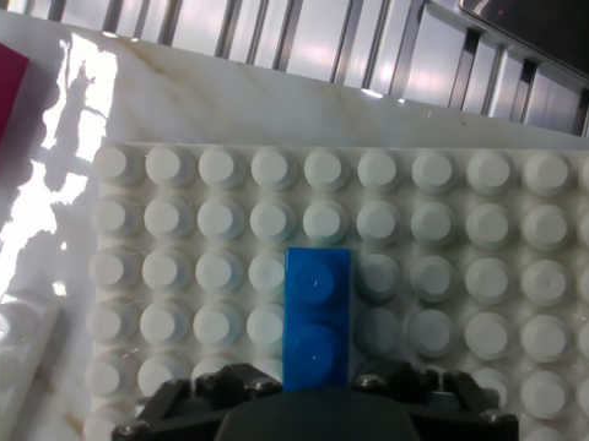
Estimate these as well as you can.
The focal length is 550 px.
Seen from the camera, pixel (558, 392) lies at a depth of 12.1 inches.
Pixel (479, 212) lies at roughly 12.4 inches from the camera.
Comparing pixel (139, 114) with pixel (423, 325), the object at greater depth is pixel (139, 114).
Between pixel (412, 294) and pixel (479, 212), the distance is 2.4 inches.
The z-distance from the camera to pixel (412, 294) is 12.8 inches.
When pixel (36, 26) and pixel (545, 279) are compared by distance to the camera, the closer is pixel (545, 279).
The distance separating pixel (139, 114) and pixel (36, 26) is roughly 3.7 inches.
